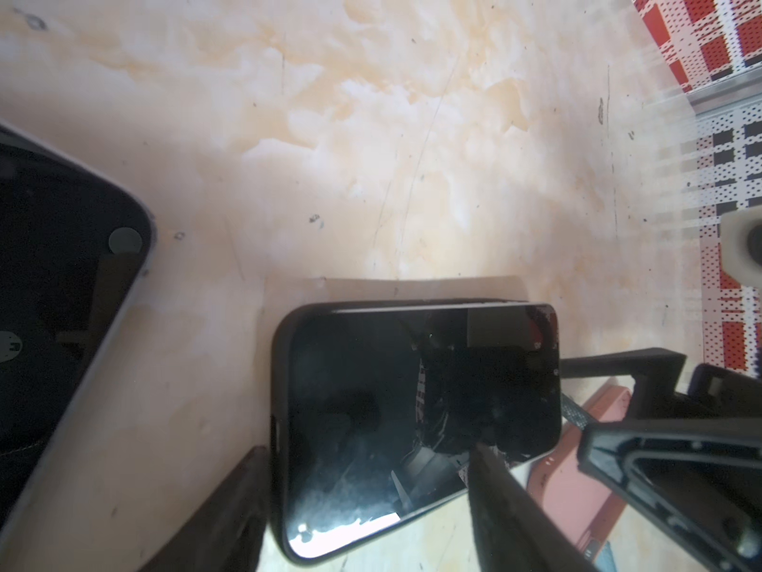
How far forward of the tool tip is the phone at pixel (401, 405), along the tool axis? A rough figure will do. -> Approximately 2 centimetres.
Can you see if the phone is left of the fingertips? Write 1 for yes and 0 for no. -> 0
